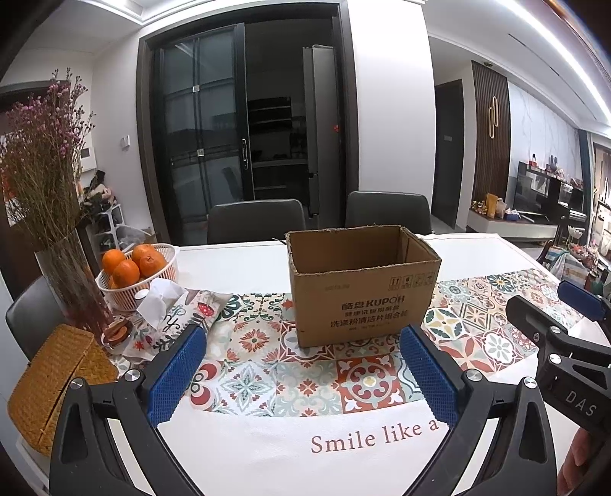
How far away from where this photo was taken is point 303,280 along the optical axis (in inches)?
11.96

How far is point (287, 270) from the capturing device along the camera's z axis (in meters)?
0.60

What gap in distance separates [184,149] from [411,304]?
174.0 centimetres

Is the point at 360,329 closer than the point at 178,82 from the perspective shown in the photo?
Yes

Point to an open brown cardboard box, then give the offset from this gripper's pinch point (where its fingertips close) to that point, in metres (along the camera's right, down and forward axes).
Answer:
(363, 284), offset (0.083, 0.000, 0.185)

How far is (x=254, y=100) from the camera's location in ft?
4.74

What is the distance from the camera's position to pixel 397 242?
1.486 feet

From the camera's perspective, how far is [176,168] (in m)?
1.48

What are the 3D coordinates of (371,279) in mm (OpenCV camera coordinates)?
(94, 28, 312)

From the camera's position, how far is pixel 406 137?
4.341 feet

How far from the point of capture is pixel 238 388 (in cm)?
30.4

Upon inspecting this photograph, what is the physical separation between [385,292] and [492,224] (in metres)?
2.60

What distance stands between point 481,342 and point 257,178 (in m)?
1.78

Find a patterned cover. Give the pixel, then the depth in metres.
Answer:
[168, 305], 0.357 metres

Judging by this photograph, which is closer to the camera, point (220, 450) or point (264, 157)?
point (220, 450)

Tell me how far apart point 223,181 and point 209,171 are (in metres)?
0.13

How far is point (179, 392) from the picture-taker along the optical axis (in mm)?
78

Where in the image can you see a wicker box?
(50, 382)

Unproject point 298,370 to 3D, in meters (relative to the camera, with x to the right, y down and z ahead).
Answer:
(-0.007, 0.171, 0.335)

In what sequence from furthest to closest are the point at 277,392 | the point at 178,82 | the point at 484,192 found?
the point at 484,192 → the point at 178,82 → the point at 277,392
